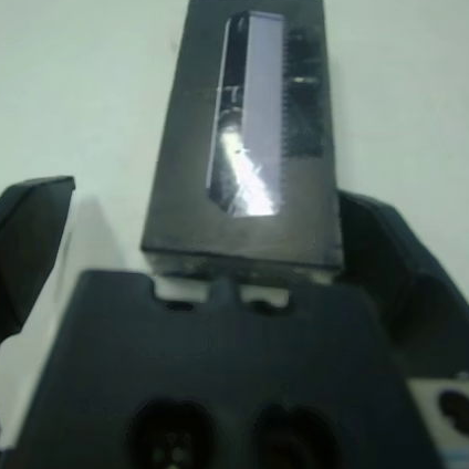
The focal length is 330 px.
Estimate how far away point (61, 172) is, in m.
0.126
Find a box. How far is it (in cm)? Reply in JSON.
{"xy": [243, 204], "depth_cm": 9.6}
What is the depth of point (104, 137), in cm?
13.2
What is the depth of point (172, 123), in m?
0.109
